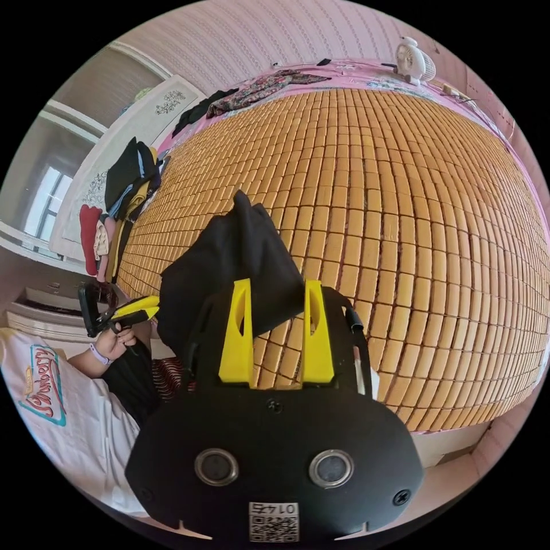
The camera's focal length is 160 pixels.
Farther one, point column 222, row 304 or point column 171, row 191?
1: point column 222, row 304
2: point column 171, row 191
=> 2: point column 171, row 191
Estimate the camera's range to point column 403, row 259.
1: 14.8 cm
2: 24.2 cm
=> 1: 14.8 cm
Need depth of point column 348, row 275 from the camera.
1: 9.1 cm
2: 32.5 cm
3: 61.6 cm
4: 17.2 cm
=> 4: 17.2 cm
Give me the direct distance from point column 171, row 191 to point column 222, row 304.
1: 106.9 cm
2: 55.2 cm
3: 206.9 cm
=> 2: 55.2 cm
